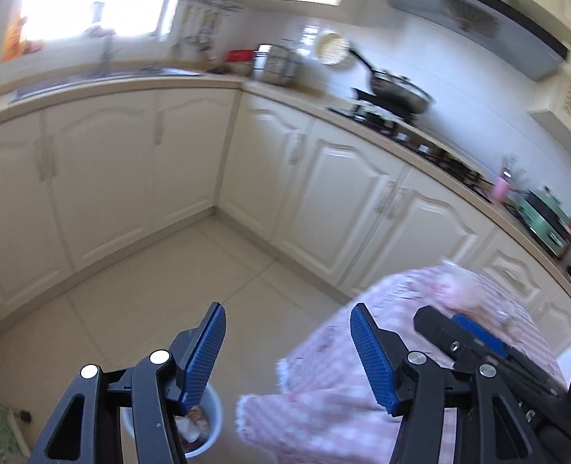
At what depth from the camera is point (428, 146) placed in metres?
0.88

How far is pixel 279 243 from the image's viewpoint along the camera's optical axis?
1.29 metres

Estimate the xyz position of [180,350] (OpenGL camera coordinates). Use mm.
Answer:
(-38, -42, -81)

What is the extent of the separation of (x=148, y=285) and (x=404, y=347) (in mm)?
1110

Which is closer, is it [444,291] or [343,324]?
[444,291]

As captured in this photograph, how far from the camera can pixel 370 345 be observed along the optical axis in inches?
3.47

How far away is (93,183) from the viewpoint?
0.71 meters

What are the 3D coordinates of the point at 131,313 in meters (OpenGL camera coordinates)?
(-0.609, -0.312, -0.847)

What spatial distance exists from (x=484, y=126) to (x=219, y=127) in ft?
4.49

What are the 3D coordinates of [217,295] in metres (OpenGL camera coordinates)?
(-0.295, -0.273, -1.064)

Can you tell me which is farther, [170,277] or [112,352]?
[170,277]

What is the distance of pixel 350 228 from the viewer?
1046 mm

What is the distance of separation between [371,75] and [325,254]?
83.9cm

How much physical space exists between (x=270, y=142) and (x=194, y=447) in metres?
1.19

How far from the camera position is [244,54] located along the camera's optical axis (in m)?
1.34

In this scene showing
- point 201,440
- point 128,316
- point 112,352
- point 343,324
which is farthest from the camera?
point 128,316

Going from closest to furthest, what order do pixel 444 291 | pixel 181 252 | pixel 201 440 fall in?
pixel 444 291 < pixel 201 440 < pixel 181 252

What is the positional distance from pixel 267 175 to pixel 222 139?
29.6 centimetres

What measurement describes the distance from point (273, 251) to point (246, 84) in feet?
2.76

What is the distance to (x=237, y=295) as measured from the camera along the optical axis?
1.10 m

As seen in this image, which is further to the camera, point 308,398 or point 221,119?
point 221,119

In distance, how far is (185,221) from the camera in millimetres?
1298

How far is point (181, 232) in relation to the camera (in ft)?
4.24
